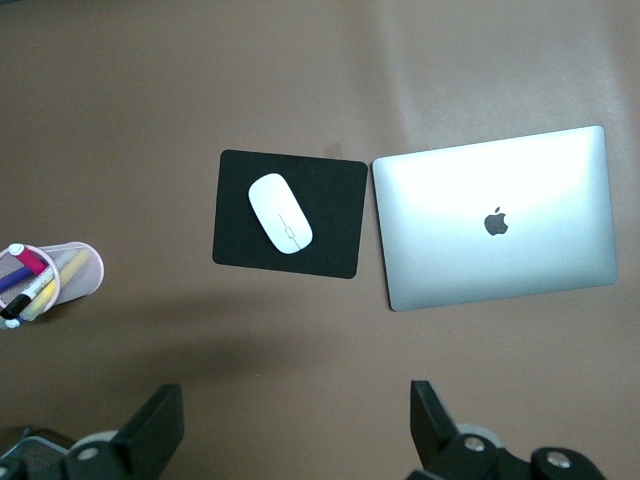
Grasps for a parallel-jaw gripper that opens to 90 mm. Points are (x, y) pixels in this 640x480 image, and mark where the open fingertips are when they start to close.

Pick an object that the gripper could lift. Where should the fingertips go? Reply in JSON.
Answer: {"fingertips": [[256, 226], [305, 199]]}

